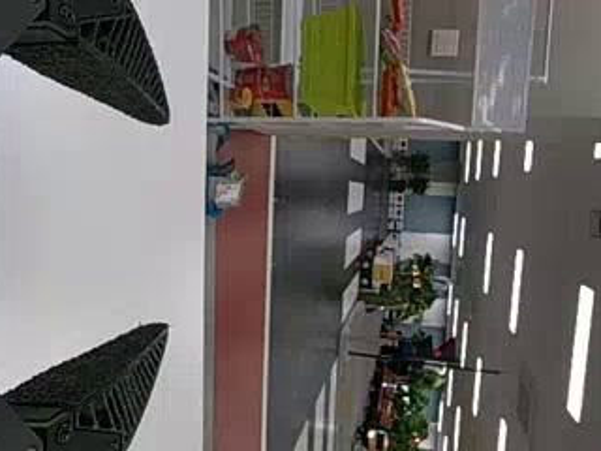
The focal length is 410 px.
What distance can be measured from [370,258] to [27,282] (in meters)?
9.057

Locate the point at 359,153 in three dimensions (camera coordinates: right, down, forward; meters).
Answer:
(1.102, -1.333, 7.443)

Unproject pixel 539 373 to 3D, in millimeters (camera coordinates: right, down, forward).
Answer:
(2935, 1811, 4758)

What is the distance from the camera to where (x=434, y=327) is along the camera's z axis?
9.322m

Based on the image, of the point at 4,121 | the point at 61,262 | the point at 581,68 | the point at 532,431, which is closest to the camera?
the point at 4,121

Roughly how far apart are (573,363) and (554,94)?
310.5 cm

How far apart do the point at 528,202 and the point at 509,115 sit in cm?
493.0

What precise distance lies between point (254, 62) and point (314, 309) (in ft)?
12.079

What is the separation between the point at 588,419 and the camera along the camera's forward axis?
11.248 feet

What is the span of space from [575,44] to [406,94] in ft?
3.480

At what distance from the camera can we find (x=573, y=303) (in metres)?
3.902

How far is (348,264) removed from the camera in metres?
7.009

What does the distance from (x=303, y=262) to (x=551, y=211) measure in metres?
3.090

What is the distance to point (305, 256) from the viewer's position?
14.103 ft

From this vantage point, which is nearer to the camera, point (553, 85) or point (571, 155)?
point (553, 85)

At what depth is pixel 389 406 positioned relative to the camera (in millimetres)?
9843

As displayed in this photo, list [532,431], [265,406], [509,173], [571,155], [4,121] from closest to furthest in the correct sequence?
[4,121], [265,406], [571,155], [532,431], [509,173]

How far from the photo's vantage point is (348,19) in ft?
4.477

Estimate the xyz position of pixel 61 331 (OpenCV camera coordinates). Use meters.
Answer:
(-0.186, 0.083, 0.330)

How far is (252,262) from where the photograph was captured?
3.013 metres

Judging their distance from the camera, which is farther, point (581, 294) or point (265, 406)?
point (581, 294)

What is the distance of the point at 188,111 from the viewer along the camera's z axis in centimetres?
47.8

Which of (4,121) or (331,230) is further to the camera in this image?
(331,230)
